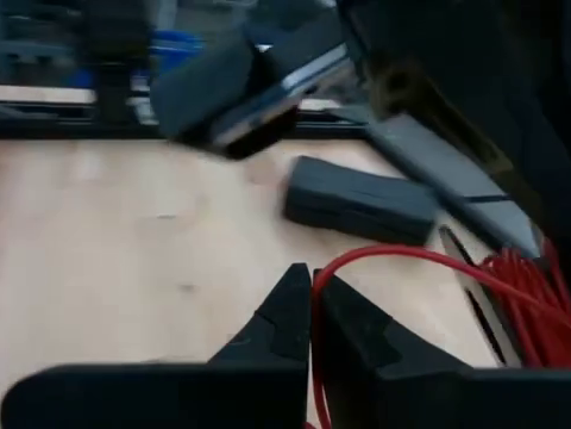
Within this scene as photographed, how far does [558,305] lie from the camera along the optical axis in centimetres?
10.5

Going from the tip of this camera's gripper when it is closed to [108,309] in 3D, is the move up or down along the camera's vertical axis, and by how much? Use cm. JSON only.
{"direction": "down", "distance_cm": 4.7}

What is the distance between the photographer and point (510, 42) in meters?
0.08

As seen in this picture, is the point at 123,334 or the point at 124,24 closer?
the point at 123,334

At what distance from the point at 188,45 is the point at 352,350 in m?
2.00

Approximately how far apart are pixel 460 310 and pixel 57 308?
0.32 m

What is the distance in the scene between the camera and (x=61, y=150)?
0.43 meters

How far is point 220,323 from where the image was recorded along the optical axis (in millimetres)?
274

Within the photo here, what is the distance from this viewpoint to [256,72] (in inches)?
3.95

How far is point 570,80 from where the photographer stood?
0.09m

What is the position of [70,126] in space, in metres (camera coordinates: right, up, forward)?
(-0.256, 0.104, 0.450)

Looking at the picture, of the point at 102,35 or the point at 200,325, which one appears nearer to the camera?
the point at 200,325

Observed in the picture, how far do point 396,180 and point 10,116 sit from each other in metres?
0.44

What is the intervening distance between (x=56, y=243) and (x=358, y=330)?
0.31 metres

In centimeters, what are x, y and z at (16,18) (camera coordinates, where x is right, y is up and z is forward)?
(-176.2, 127.9, 245.5)

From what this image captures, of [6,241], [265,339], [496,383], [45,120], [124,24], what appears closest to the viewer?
[496,383]

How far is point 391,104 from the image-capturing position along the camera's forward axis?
0.11m

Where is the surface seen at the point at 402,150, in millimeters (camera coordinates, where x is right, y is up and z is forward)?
(169, 92, 560)

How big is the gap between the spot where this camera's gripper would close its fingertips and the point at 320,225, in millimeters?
282

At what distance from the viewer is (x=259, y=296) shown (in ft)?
0.99

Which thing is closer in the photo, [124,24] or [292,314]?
[292,314]

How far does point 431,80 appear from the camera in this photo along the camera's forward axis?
90 mm

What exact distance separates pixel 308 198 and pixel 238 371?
0.35 meters

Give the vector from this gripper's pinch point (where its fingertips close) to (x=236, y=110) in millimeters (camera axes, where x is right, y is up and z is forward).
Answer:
(-22, 50, 5)

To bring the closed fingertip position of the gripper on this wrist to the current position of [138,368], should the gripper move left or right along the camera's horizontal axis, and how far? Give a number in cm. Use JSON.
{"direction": "left", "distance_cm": 2.1}

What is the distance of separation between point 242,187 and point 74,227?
0.18m

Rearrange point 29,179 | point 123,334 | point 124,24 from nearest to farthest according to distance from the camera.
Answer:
1. point 123,334
2. point 29,179
3. point 124,24
